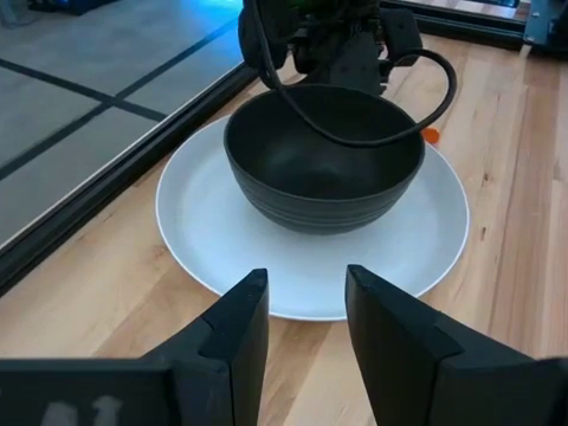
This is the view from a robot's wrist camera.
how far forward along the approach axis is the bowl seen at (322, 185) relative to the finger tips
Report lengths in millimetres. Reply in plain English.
The forward offset of the bowl seen at (322, 185) from the gripper's fingertips along the gripper's axis is 227 millimeters.

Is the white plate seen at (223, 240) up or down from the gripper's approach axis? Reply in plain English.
In gripper coordinates, the vertical direction toward the white plate seen at (223, 240) is down.

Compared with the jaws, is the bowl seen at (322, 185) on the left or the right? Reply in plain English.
Aligning the TCP with the bowl seen at (322, 185) requires a shift to the right.

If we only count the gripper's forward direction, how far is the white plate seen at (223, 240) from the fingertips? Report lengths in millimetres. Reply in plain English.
Along the gripper's pointing direction, the white plate seen at (223, 240) lies ahead of the fingertips by 187 millimeters.

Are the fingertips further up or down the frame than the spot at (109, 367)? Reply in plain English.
The fingertips are further up in the frame.

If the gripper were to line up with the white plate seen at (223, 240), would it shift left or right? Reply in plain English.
The lateral correction needed for the white plate seen at (223, 240) is to the left.

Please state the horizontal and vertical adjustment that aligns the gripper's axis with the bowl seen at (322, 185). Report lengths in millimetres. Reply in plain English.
Aligning the claw with the bowl seen at (322, 185) in the gripper's own frame takes 35 millimeters to the right and 32 millimeters down.

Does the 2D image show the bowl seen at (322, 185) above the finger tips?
Yes.

